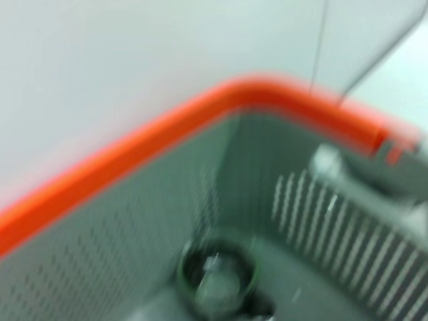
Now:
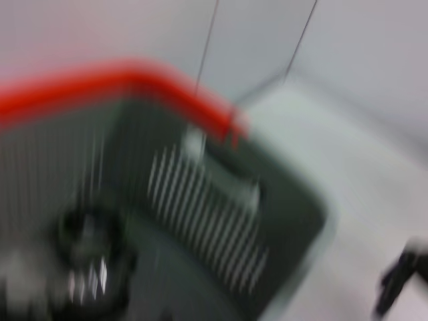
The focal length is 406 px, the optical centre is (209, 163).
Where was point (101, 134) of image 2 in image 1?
[209, 164]
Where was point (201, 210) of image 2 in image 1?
[349, 240]
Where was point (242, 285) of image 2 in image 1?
out of view
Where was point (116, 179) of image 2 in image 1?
[234, 207]
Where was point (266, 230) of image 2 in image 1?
out of view
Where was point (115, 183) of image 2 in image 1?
[233, 212]
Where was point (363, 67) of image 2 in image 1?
out of view
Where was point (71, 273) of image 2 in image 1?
out of view
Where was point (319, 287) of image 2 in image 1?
out of view
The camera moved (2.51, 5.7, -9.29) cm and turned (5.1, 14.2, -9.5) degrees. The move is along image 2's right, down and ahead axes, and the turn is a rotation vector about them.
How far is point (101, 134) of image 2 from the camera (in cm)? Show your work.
Match in image 1: (209, 164)
Lens distortion: small
Without the rotation = (209, 164) rotated by (-5.1, -14.2, 9.5) degrees = (103, 192)
Parallax in y = 192 - 134 = 58 px
Pixels from centre = 192 - 163 = 29 px
Depth = (focal length × move down - pixels from centre × move ahead) / parallax = (406 × 5.7 - 29 × (-9.29)) / 58 = (2314.2 - (-269.41)) / 58 = 2583.61 / 58 = 44.5 cm
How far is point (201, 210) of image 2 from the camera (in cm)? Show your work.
Match in image 1: (349, 240)
Lens distortion: small
Without the rotation = (349, 240) rotated by (-5.1, -14.2, 9.5) degrees = (229, 287)
Parallax in y = 287 - 210 = 77 px
Pixels from centre = 287 - 163 = 124 px
Depth = (focal length × move down - pixels from centre × move ahead) / parallax = (406 × 5.7 - 124 × (-9.29)) / 77 = (2314.2 - (-1151.96)) / 77 = 3466.16 / 77 = 45.0 cm
